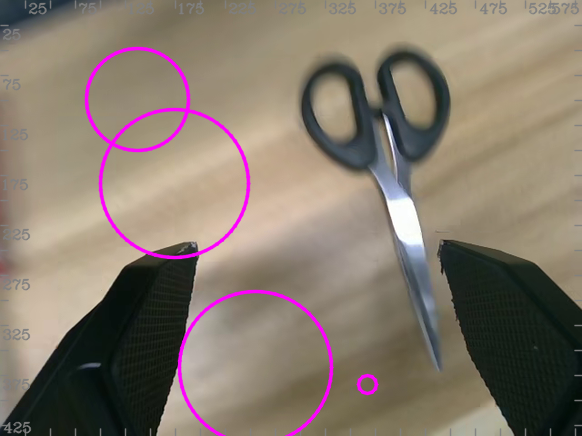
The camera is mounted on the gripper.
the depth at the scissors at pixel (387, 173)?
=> 15.9cm
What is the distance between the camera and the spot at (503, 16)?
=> 17.0cm
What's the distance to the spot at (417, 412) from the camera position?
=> 14.2cm
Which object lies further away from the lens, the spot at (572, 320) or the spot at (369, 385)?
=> The spot at (369, 385)
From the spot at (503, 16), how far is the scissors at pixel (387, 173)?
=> 9.7cm
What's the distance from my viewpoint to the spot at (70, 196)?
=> 16.5cm
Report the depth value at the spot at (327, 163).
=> 16.3cm
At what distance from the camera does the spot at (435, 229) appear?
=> 15.5cm
